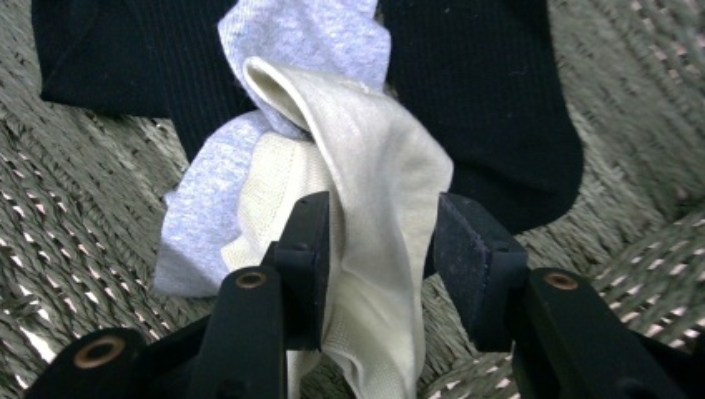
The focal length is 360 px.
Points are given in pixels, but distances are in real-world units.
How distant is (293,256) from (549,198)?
0.135 m

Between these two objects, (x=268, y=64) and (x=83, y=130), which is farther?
(x=83, y=130)

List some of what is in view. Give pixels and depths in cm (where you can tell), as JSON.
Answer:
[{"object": "basket", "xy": [73, 190], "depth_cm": 18.3}, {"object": "light grey sock", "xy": [200, 218], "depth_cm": 14.9}, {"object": "cream sock", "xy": [374, 167]}]

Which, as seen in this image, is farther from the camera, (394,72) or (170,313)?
(170,313)

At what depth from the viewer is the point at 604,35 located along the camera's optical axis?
16.2cm

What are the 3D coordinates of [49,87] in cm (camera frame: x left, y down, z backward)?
(13.2, -4.9, -15.7)

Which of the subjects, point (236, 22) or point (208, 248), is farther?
point (208, 248)

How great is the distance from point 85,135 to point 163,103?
52 mm

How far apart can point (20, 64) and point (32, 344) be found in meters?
0.146

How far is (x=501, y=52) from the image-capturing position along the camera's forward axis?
158 mm

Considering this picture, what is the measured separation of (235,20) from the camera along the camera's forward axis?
12.3 centimetres

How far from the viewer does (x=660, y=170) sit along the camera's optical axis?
0.540ft

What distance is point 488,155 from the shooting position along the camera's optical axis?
157 mm

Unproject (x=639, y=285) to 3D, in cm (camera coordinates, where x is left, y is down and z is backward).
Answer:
(-11.5, 3.4, -14.3)

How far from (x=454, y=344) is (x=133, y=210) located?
0.176 m

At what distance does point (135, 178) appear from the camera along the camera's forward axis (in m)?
0.183

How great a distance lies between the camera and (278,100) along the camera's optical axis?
100mm

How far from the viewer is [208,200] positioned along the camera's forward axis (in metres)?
0.147
